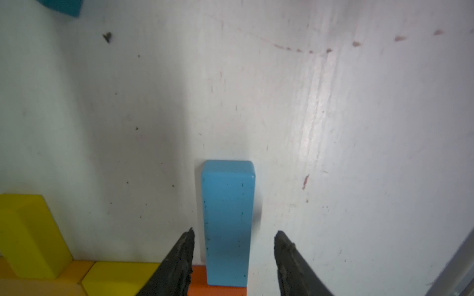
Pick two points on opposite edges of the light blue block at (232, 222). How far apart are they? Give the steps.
Actual size ≈ 2.9 cm
Edges: (203, 221), (252, 224)
Size in pixels = sqrt((252 - 203)^2 + (224 - 221)^2) = 49 px
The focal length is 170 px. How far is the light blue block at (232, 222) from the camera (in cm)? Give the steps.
Depth = focal length * actual size / size in pixels = 170 * 2.9 / 49 = 10.1 cm
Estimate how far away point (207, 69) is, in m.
0.081
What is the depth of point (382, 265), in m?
0.127
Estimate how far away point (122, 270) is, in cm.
12.8
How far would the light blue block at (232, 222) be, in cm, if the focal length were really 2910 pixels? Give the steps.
Depth = focal length * actual size / size in pixels = 2910 * 2.9 / 49 = 172.2 cm
